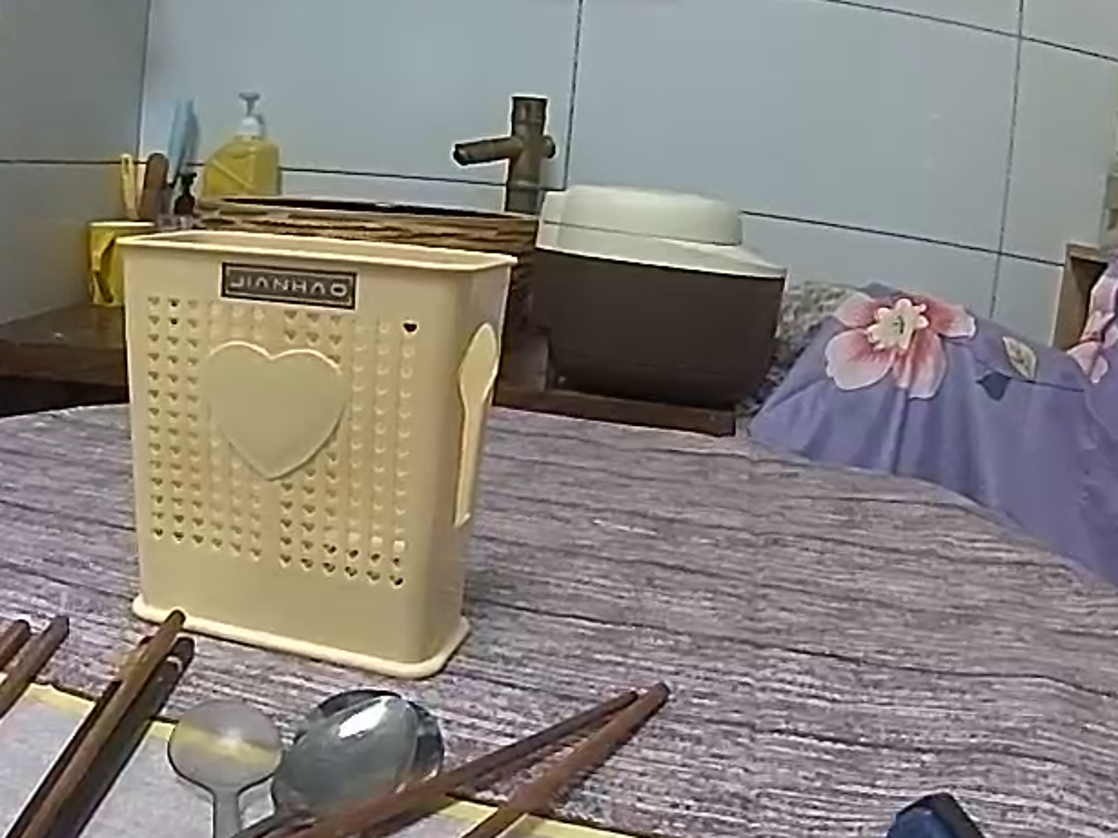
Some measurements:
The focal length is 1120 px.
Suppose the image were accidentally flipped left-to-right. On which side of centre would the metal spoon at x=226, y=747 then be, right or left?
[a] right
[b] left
a
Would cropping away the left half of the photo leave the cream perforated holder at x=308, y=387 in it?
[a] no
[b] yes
a
